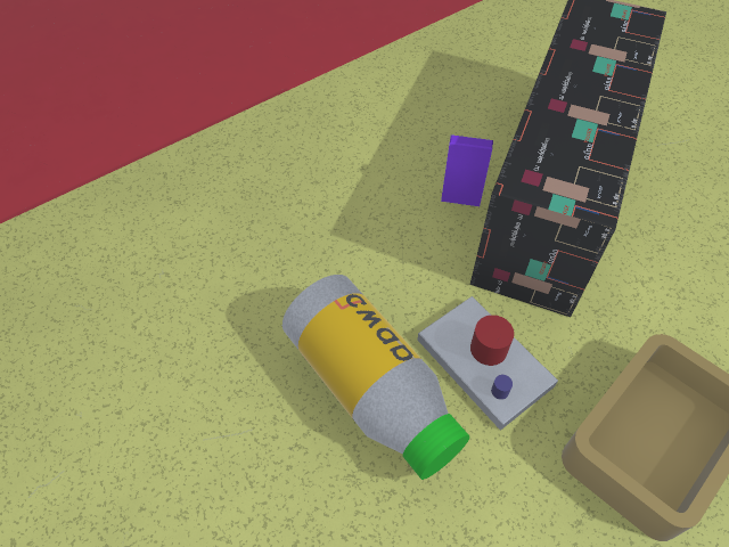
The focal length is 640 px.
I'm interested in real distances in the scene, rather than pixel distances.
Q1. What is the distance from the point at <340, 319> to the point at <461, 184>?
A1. around 14 cm

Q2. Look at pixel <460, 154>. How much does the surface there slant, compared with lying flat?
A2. around 90°

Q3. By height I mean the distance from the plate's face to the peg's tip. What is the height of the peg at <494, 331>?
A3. around 2 cm

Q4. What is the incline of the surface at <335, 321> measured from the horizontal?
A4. around 13°

